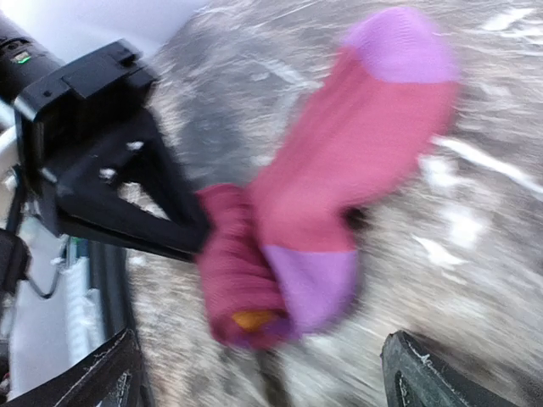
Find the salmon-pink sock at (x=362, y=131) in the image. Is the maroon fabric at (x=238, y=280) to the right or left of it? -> Left
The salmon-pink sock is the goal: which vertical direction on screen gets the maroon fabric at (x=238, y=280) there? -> Up
